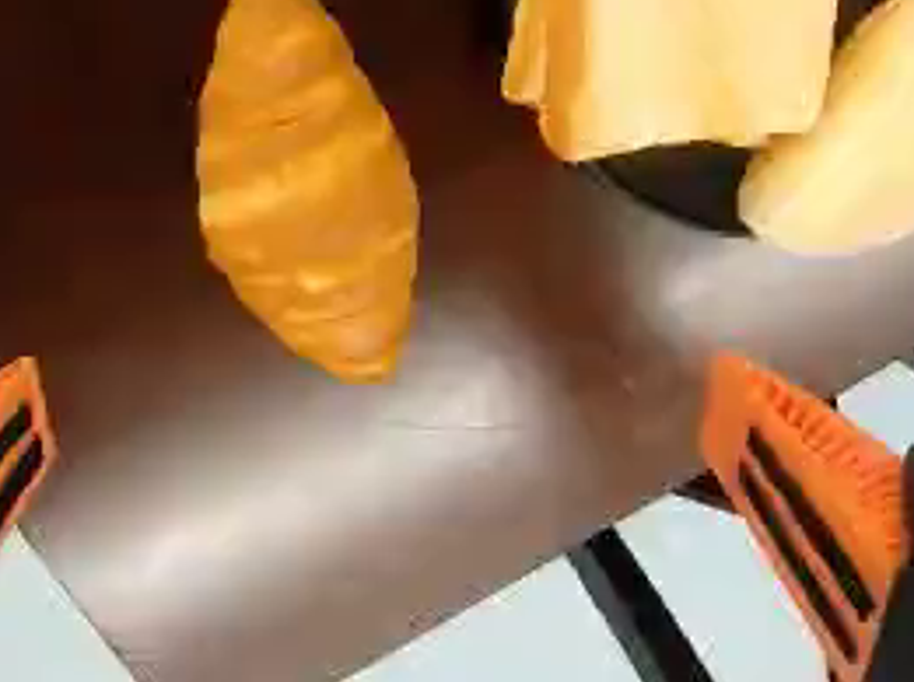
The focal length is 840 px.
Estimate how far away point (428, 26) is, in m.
0.284
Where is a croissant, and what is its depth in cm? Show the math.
Position in the image: (302, 169)
Endpoints: (197, 174), (411, 174)
Size in pixels = 411 - 197 = 214 px
Physical size ≈ 6.5 cm
Distance from the camera = focal length · physical size / size in pixels = 840 · 6.5 / 214 = 25.5 cm
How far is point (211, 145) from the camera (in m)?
0.251
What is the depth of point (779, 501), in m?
0.149
